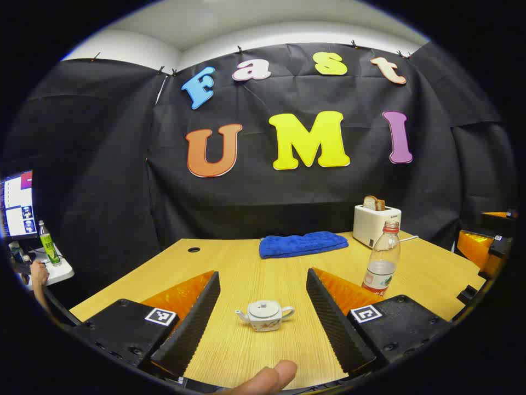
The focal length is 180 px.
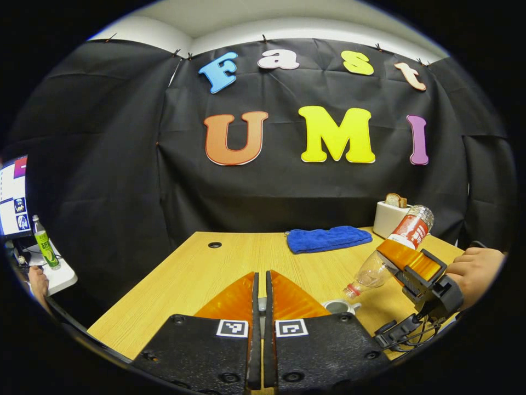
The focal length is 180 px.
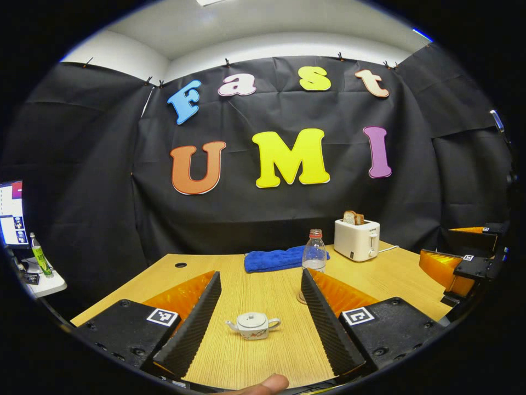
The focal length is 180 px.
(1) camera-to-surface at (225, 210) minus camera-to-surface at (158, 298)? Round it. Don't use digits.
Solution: Sixty-nine centimetres.
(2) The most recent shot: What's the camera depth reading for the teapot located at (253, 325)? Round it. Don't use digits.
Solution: Twenty-one centimetres.
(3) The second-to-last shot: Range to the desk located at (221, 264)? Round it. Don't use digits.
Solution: Forty-nine centimetres.
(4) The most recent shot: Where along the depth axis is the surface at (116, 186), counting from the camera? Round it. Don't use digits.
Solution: Sixty-eight centimetres.
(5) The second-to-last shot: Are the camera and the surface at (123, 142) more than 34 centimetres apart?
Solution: Yes.
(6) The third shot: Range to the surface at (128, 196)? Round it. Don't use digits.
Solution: Seventy-five centimetres.
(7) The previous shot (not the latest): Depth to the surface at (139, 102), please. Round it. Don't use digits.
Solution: Fifty-eight centimetres.
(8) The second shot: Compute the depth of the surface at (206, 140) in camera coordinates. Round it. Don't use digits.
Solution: Seventy-five centimetres.
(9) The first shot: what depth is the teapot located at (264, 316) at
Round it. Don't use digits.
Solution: Twenty-one centimetres.
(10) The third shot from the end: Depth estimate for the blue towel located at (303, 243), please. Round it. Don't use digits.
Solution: Sixty centimetres.
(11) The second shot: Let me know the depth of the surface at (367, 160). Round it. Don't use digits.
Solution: Sixty-five centimetres.
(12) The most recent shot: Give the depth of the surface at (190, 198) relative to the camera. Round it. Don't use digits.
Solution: Seventy-nine centimetres.
